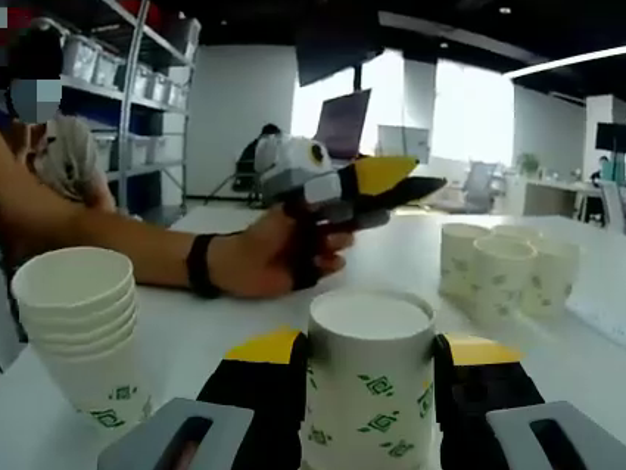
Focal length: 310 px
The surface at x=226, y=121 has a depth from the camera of 445.4 centimetres.
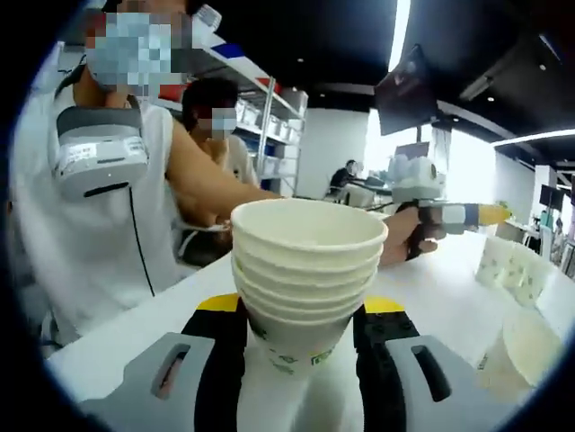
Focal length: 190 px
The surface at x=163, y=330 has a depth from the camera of 11.0 centimetres.
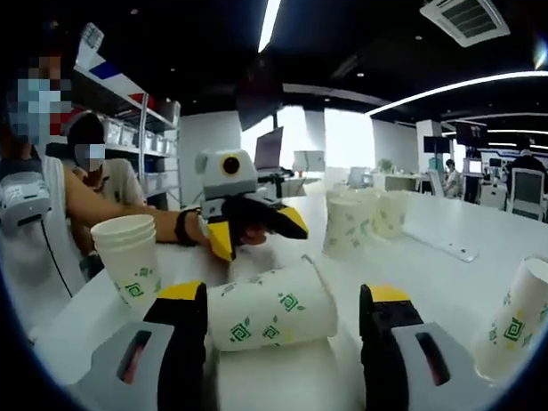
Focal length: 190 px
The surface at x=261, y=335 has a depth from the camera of 9.0 centimetres.
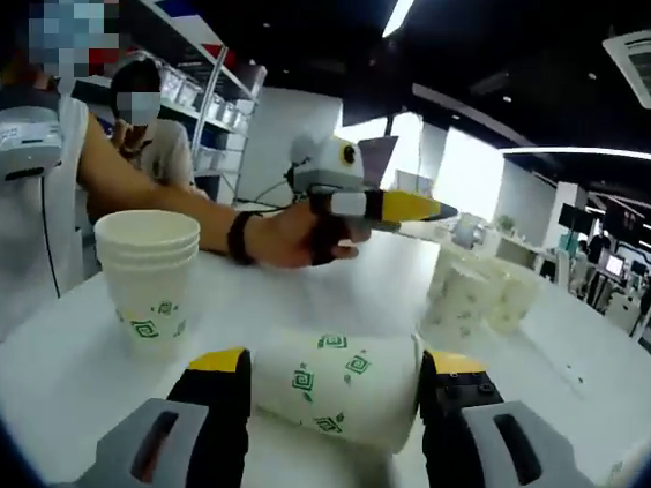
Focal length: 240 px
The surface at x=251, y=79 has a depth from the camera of 279.8 centimetres.
